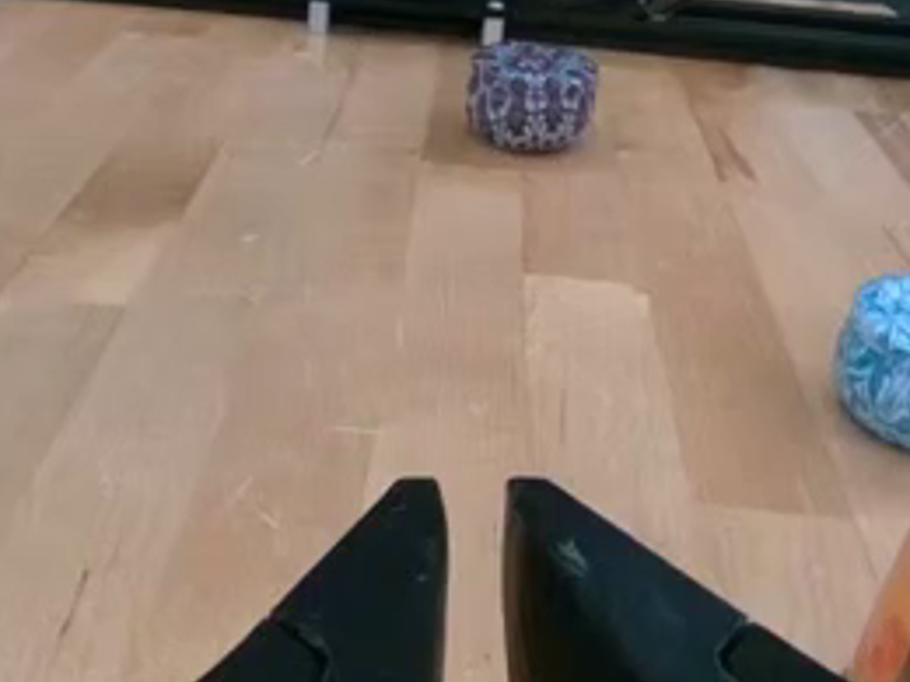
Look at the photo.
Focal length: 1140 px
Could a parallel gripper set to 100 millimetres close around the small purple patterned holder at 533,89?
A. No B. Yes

B

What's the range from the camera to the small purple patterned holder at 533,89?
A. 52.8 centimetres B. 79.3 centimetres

A

